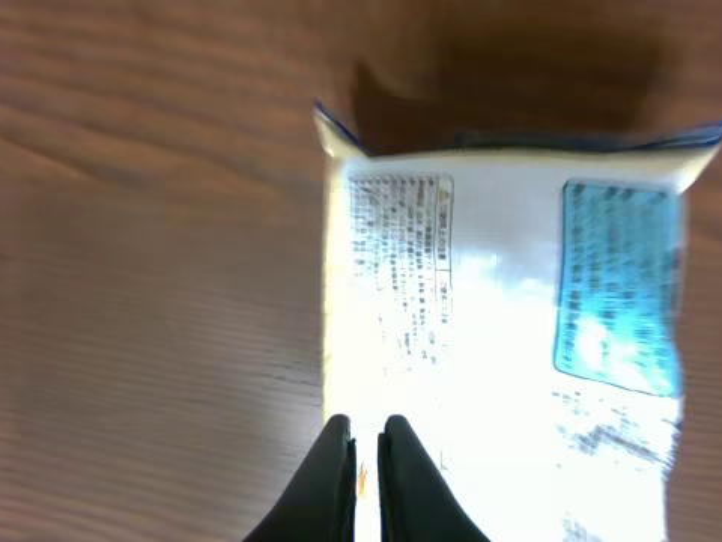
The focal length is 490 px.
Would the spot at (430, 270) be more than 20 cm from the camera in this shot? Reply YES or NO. NO
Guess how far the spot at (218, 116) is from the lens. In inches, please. roughly 8.1 in
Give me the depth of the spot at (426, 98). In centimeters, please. roughly 19.8 cm
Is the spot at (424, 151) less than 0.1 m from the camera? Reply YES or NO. NO
